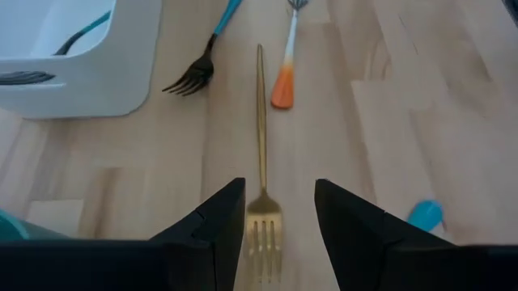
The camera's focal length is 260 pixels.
Prompt: Horizontally speaking, is the blue-handled fork at 195,79 right of the tool tip? (yes/no)
Response: No.

Prompt: L/R offset to the handle at 261,99 from the tips? In centimetres, please. A rough figure will do. Use signs: + is left.
Response: +1

Prompt: Work out how the tool tip must move in its own frame to touch the gold fork at 263,210. In centimetres, please. A rough figure will do. Positive means left and down and forward.
Response: +1, +6, +8

Prompt: How far does the hand have to reach forward to get level with the blue-handled fork at 195,79? In centimetres, please. A rough figure will do.
Response: 16

Prompt: I'd like to know the vertical offset, gripper frame, from my fingers' line to the blue-handled fork at 195,79. In centimetres, please. A rough figure will do. Use signs: + is down.
Response: -3

